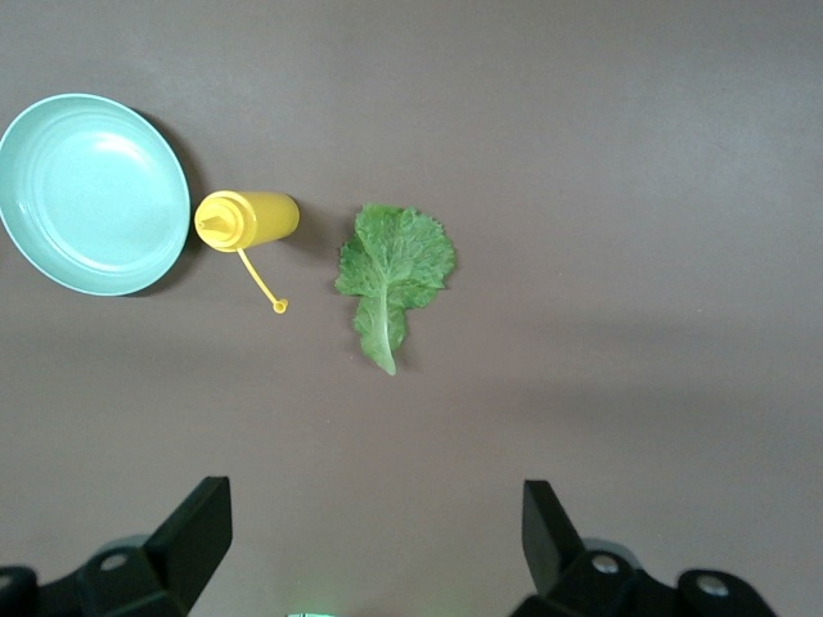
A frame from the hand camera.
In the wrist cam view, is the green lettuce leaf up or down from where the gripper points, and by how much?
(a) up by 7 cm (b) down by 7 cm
(a)
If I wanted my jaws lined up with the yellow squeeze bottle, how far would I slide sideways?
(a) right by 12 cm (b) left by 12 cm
(b)
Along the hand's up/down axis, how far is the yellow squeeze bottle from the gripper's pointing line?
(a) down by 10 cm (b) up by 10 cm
(b)
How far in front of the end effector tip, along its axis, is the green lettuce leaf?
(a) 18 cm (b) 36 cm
(b)
